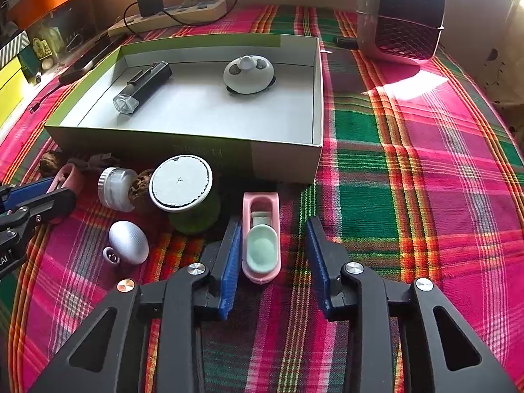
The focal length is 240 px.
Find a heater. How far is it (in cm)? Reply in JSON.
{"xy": [401, 14], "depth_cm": 19.7}
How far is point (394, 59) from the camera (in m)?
0.246
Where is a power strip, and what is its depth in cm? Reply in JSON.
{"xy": [174, 12], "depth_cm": 34.5}
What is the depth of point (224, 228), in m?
0.129
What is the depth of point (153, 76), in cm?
19.8
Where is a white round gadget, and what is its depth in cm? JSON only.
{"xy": [249, 74], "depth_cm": 19.5}
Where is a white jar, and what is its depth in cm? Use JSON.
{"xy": [116, 187], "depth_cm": 11.7}
